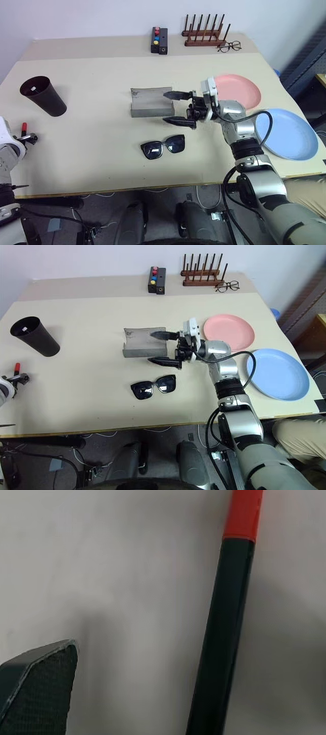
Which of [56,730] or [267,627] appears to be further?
[267,627]

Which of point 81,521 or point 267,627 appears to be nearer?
point 267,627

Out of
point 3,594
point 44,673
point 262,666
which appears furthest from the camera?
point 3,594

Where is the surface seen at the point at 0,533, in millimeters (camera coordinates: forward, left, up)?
(133, 58, 28)

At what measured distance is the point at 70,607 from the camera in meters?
0.118

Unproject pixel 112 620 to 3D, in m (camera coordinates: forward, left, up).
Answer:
(0.114, 0.016, -0.002)

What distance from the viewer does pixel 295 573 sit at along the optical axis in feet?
0.354

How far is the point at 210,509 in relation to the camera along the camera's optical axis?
0.120m

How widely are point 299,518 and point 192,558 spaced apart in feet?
0.117

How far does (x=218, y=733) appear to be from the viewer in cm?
9.2

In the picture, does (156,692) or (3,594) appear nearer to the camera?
(156,692)

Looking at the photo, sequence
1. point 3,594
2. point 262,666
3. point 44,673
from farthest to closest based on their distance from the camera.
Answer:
1. point 3,594
2. point 262,666
3. point 44,673

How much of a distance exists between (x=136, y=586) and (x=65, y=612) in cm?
2.4

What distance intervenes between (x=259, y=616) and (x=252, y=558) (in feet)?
0.059

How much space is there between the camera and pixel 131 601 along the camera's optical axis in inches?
4.52

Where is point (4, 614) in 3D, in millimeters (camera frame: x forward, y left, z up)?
(121, 52, -1)

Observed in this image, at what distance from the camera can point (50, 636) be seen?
116 mm

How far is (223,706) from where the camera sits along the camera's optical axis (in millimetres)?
95

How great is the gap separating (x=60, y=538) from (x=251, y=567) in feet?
0.213

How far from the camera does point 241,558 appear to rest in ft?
0.357

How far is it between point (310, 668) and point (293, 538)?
0.131 ft

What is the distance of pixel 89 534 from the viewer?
12.6 cm
